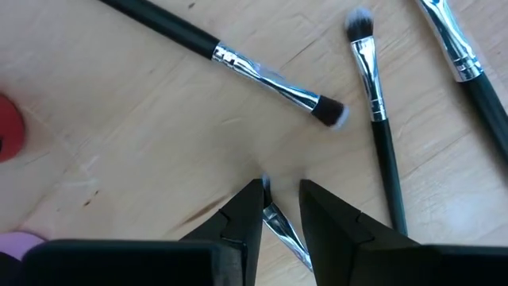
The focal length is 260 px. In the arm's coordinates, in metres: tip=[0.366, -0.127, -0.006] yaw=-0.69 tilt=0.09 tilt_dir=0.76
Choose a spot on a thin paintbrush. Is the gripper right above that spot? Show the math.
Thin paintbrush: pixel (471, 79)
Going straight down, the gripper lands at: (279, 188)
Error right in the image ≈ 0.070 m
Error up in the image ≈ 0.046 m
Image right, in the arm's axes = (cos(yaw), sin(yaw)) = (cos(-0.69), sin(-0.69)) = (0.771, -0.637)
Image up, in the arm's axes = (-sin(yaw), cos(yaw)) = (0.637, 0.771)
Move = error right * image right + error up * image up = 0.070 * (0.771, -0.637) + 0.046 * (0.637, 0.771) = (0.083, -0.009) m
Target = tip + move = (0.366, -0.127) + (0.083, -0.009) = (0.449, -0.136) m
Distance to move = sqrt(0.083^2 + (-0.009)^2) = 0.083 m
Lined up (within 0.02 m)? 0.083 >= 0.02, so no
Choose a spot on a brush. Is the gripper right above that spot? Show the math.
Brush: pixel (359, 20)
Going straight down, the gripper lands at: (279, 188)
Error right in the image ≈ 0.027 m
Error up in the image ≈ 0.066 m
Image right, in the arm's axes = (cos(yaw), sin(yaw)) = (cos(-0.69), sin(-0.69)) = (0.771, -0.637)
Image up, in the arm's axes = (-sin(yaw), cos(yaw)) = (0.637, 0.771)
Move = error right * image right + error up * image up = 0.027 * (0.771, -0.637) + 0.066 * (0.637, 0.771) = (0.063, 0.034) m
Target = tip + move = (0.366, -0.127) + (0.063, 0.034) = (0.429, -0.093) m
Distance to move = sqrt(0.063^2 + 0.034^2) = 0.072 m
Lined up (within 0.02 m)? 0.072 >= 0.02, so no
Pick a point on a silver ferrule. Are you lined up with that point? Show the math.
Silver ferrule: pixel (457, 50)
Going straight down, the gripper lands at: (279, 188)
Error right in the image ≈ 0.063 m
Error up in the image ≈ 0.056 m
Image right, in the arm's axes = (cos(yaw), sin(yaw)) = (cos(-0.69), sin(-0.69)) = (0.771, -0.637)
Image up, in the arm's axes = (-sin(yaw), cos(yaw)) = (0.637, 0.771)
Move = error right * image right + error up * image up = 0.063 * (0.771, -0.637) + 0.056 * (0.637, 0.771) = (0.084, 0.003) m
Target = tip + move = (0.366, -0.127) + (0.084, 0.003) = (0.450, -0.124) m
Distance to move = sqrt(0.084^2 + 0.003^2) = 0.084 m
Lined up (within 0.02 m)? 0.084 >= 0.02, so no
